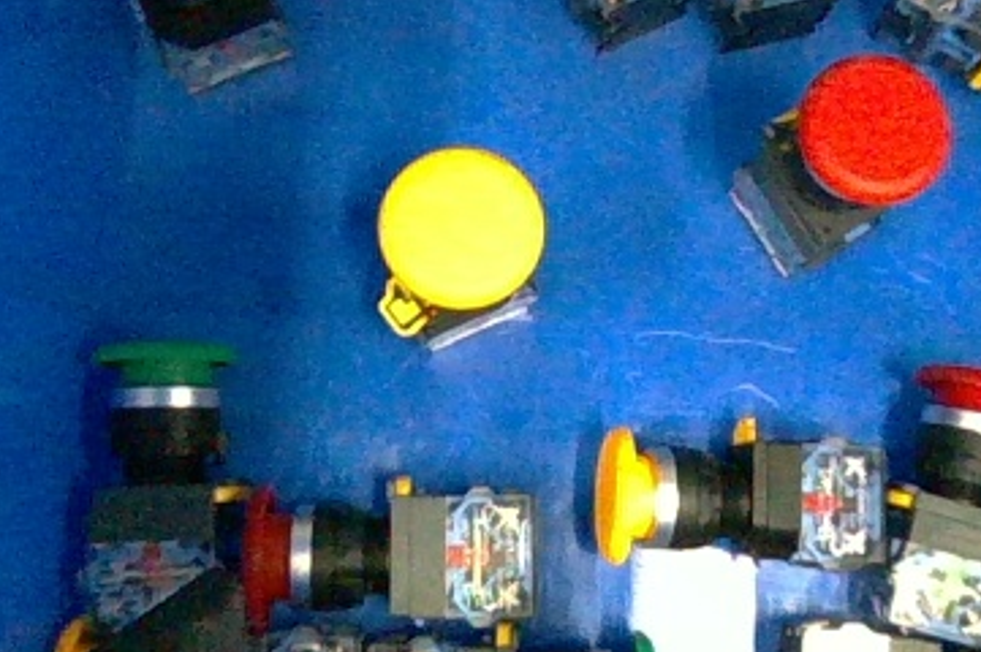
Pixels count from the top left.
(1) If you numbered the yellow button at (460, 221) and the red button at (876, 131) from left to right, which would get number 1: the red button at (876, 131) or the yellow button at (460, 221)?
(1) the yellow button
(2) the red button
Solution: 1
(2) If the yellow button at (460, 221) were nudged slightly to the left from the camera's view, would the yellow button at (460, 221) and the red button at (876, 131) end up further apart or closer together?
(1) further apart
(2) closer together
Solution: 1
